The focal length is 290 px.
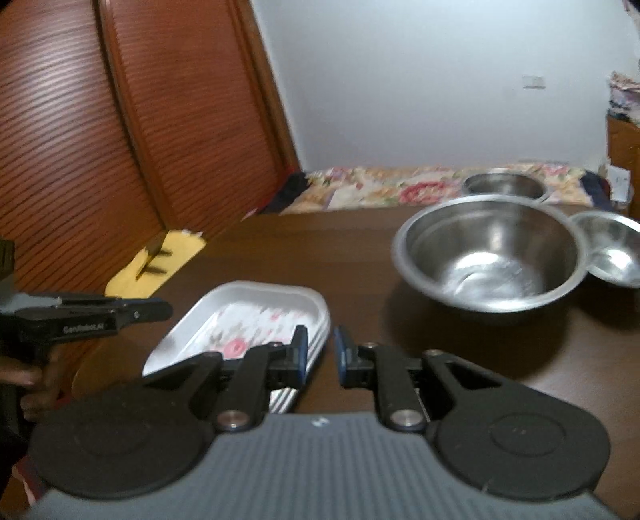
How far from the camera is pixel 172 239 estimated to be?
2.712 feet

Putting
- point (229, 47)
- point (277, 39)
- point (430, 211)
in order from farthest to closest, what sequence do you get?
point (277, 39) → point (229, 47) → point (430, 211)

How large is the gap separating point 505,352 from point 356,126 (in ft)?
7.359

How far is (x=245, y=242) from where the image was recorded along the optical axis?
514 millimetres

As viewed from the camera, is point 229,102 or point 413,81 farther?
point 413,81

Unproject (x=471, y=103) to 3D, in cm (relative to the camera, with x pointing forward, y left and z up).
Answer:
(164.4, -103.2, 110.5)

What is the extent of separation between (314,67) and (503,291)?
91.63 inches

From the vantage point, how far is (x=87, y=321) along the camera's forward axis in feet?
0.537

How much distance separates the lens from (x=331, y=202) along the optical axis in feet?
4.222

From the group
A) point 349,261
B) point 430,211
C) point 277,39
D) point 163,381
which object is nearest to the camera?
point 163,381

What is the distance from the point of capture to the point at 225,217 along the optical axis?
46.38 inches

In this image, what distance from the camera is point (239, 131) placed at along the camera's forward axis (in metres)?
1.200

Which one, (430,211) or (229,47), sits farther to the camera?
(229,47)

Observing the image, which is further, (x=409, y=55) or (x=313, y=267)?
(x=409, y=55)

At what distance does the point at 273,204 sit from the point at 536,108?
73.66 inches

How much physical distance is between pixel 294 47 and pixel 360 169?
4.381 feet

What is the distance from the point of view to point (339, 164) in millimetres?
2384

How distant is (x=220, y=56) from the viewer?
3.349 feet

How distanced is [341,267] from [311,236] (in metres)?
0.113

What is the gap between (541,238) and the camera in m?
0.234

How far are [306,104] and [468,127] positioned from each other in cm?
128.5

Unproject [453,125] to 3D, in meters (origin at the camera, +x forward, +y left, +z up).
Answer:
(1.799, -0.933, 0.980)

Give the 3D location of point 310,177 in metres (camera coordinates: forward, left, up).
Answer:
(1.467, 0.062, 0.431)
